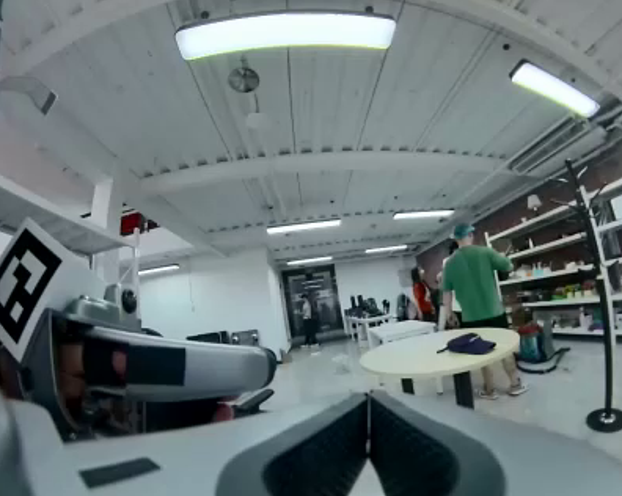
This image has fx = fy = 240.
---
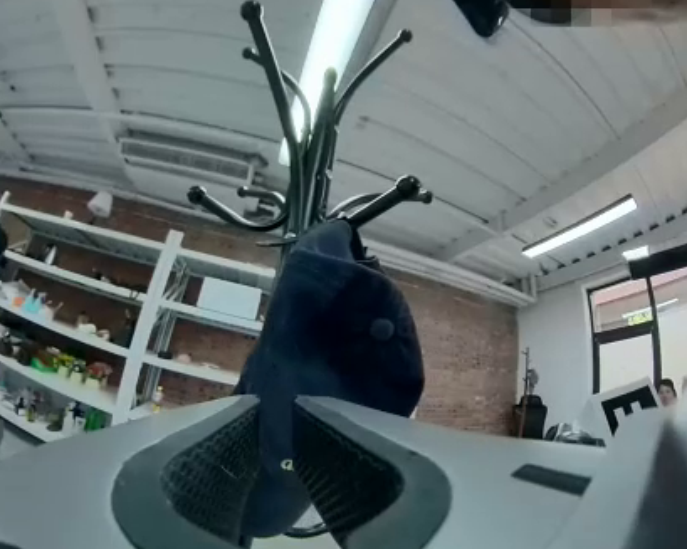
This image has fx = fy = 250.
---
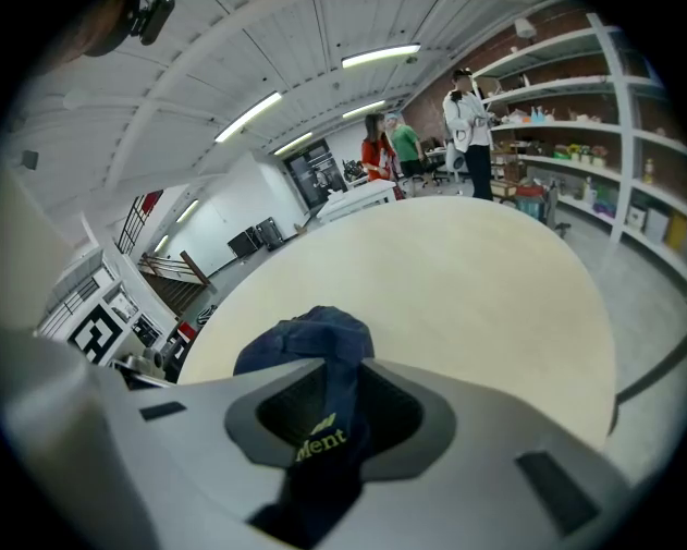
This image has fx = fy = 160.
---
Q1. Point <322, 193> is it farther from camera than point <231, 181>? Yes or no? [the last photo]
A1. Yes.

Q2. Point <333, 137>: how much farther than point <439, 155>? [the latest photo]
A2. Approximately 1.29 meters.

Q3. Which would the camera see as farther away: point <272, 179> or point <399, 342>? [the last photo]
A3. Point <272, 179>.

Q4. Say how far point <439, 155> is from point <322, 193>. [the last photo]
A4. Approximately 3.98 meters.

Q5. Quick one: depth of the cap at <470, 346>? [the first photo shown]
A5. Approximately 0.90 meters.

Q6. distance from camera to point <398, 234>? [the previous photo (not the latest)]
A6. Approximately 3.18 meters.

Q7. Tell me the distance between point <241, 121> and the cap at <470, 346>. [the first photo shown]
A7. Approximately 2.52 meters.

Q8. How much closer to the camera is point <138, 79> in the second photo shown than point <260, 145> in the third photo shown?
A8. 2.40 meters.

